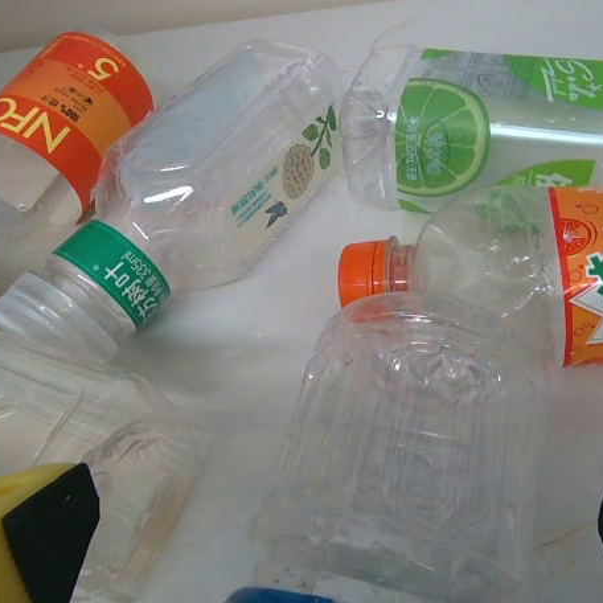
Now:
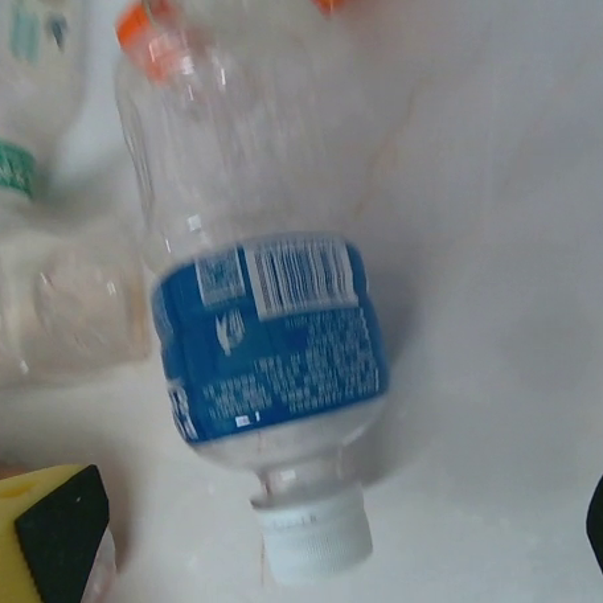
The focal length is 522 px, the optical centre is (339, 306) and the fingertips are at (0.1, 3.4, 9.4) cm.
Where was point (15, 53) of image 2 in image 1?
[234, 207]
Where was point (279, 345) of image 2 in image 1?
out of view
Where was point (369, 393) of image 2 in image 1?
out of view
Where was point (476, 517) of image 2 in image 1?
out of view
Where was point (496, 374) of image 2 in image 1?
out of view
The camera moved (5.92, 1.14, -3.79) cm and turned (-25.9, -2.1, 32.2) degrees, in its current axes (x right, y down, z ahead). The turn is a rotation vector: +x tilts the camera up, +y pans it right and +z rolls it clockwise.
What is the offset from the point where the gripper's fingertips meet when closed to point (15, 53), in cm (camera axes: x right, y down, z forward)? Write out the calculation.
In image 1: (234, 207)
Lens distortion: small
Without the rotation = (234, 207) rotated by (25.9, 2.1, -32.2) degrees = (121, 23)
Shift in x = 121 − 15 = 106 px
Pixels from centre = 121 − 339 = -218 px
Depth = (focal length × move right − pixels from centre × move ahead) ÷ shift = (522 × 5.92 − (-218) × (-3.79)) ÷ 106 = (3090.24 − 826.22) ÷ 106 = 2264.02 ÷ 106 = 21.4 cm
Right of the camera ≈ -13.6 cm
Down from the camera ≈ -10.5 cm
Offset = (right, down, depth) − fingertips = (-13.6, -10.5, 21.4) − (0.1, 3.4, 9.4) = (-13.7, -13.9, 12.0) cm
If I closed now, would that point be between the fingertips? no
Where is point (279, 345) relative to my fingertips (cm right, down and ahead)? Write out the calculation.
In image 1: out of view, so can't triangulate
Depth by eye ≈ 12.4 cm
Right of the camera = (x − centre x) × depth ÷ focal length = (279 − 339) × 12.4 ÷ 522 = -1.4 cm
Down from the camera = (y − centre y) × depth ÷ focal length = (345 − 306) × 12.4 ÷ 522 = 0.9 cm
Offset = (right, down, depth) − fingertips = (-1.4, 0.9, 12.4) − (0.1, 3.4, 9.4) = (-1.5, -2.5, 3.0) cm
If I closed now, would that point be between the fingertips? no
